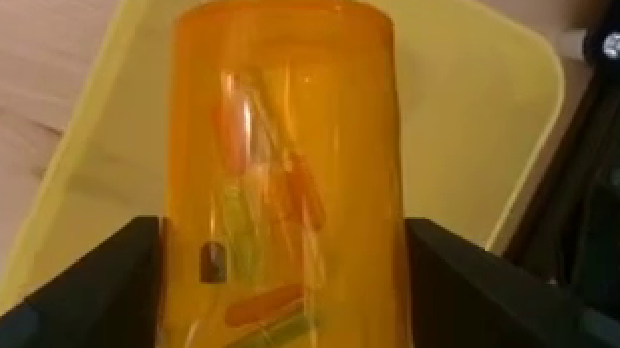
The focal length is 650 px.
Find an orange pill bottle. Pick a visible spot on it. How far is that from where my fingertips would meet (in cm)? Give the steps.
Where the fingertips would meet: pixel (289, 244), depth ≈ 10.9 cm
Orange pill bottle: pixel (284, 171), depth ≈ 9.0 cm
Ahead = object depth - fingertip depth = 9.0 - 10.9 = -1.9 cm
Right of the fingertips ≈ -0.2 cm
Down from the fingertips ≈ -1.3 cm
Straight-line distance = √(ahead² + right² + down²) = √((-1.9)² + (-0.2)² + (-1.3)²) = 2.3 cm
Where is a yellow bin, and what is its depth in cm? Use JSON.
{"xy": [500, 89], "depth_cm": 24.9}
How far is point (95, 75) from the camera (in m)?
0.229
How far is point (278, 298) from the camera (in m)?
0.087
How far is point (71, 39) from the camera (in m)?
0.226
